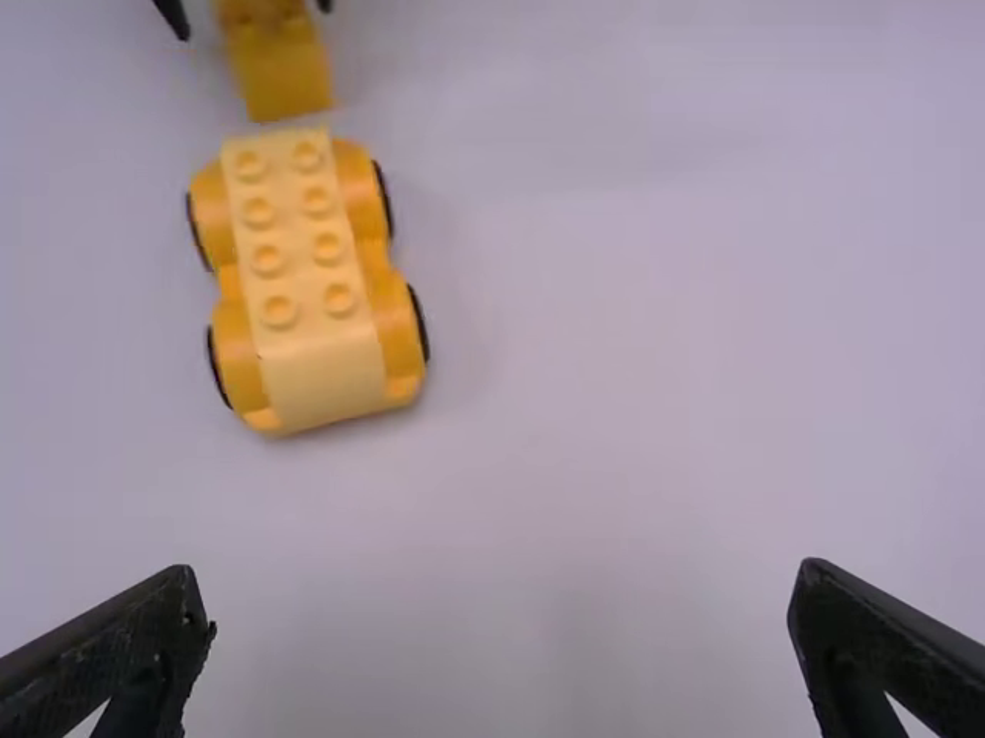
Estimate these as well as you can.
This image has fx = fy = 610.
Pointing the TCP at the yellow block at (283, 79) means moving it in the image up.
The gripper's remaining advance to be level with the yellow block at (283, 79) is 171 millimeters.
